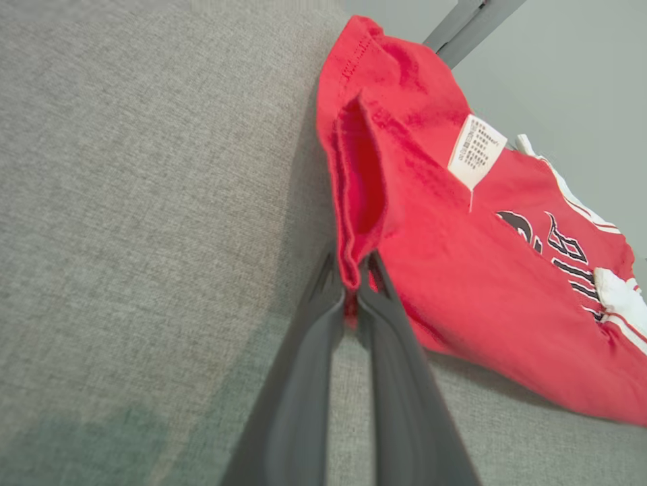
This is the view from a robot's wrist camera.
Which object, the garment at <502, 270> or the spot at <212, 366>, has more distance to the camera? the garment at <502, 270>
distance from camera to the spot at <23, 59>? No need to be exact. 0.12 meters
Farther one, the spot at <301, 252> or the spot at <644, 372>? the spot at <644, 372>
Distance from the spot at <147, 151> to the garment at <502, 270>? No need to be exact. 0.18 meters
